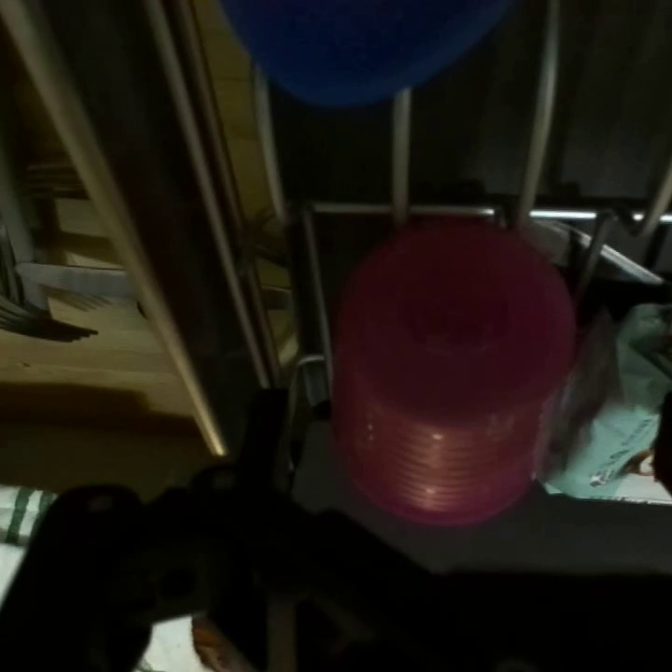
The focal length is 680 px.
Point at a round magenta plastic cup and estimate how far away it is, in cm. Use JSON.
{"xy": [458, 320], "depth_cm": 16.3}
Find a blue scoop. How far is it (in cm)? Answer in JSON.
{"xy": [342, 49], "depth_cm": 12.3}
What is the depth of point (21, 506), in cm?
32.5
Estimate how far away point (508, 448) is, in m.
0.171
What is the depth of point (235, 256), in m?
0.201
